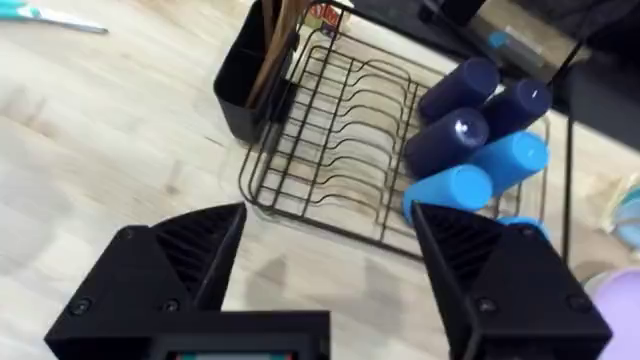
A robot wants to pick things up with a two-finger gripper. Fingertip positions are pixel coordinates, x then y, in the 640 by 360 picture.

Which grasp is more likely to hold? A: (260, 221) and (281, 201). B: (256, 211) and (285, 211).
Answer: A

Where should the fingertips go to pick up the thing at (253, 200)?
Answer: [[263, 221], [279, 202]]

